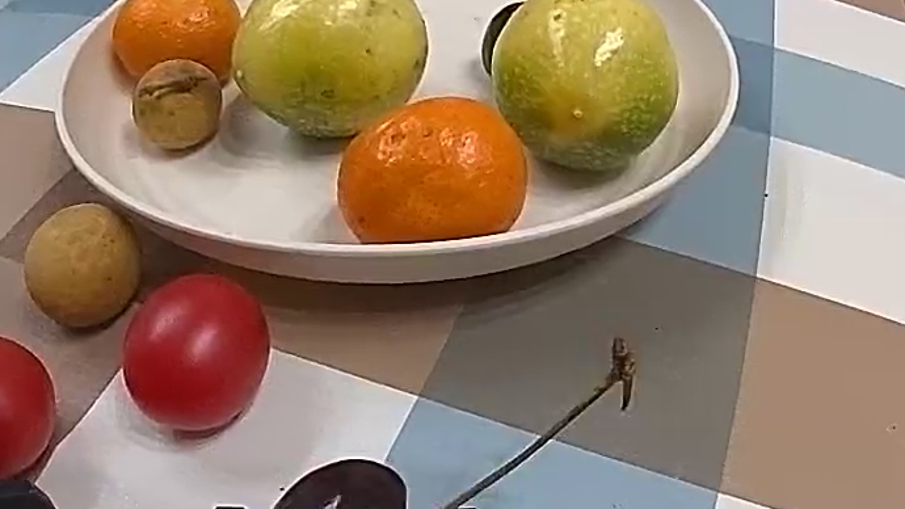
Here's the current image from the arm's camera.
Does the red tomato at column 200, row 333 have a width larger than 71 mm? no
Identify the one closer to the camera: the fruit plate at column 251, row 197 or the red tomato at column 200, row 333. red tomato
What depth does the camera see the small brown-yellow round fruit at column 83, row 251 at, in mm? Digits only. 189
